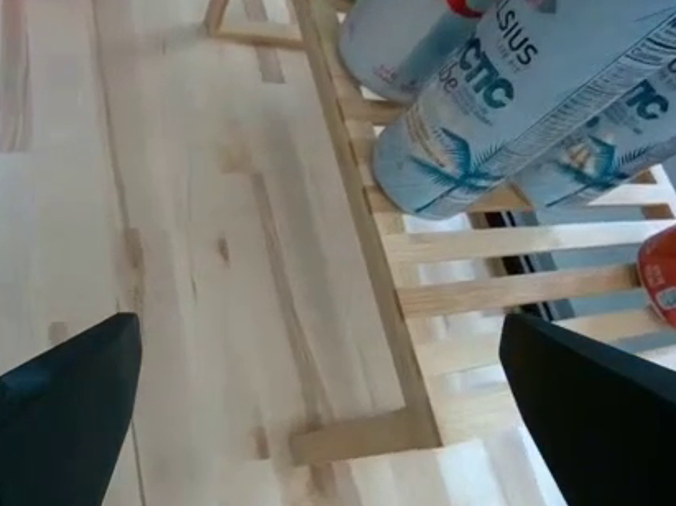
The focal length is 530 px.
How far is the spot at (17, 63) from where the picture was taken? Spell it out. three hundred eighty-one millimetres
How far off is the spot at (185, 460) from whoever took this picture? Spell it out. three hundred thirty millimetres
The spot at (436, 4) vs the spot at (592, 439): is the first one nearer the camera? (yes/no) no
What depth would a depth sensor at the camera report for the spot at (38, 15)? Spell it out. four hundred six millimetres
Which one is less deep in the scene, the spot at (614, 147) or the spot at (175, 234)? the spot at (614, 147)
